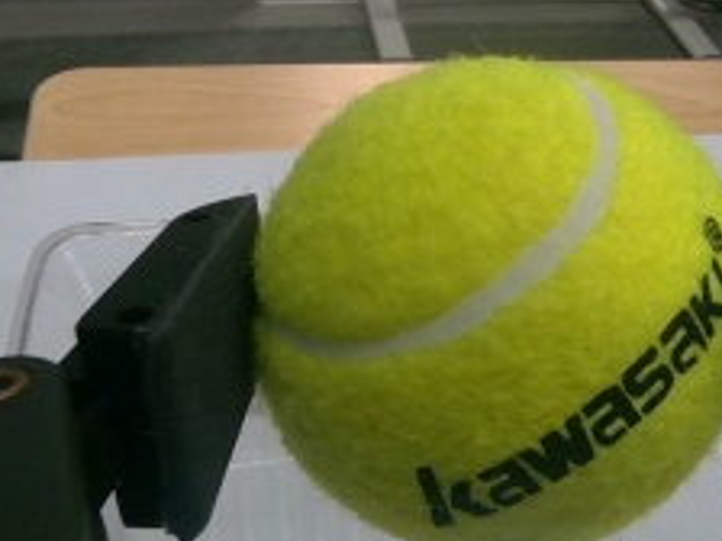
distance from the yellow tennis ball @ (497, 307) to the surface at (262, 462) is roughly 0.17m
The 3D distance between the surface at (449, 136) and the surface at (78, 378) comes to 0.05m.
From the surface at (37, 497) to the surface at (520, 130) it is 0.06m.
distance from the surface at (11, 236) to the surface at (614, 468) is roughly 0.27m
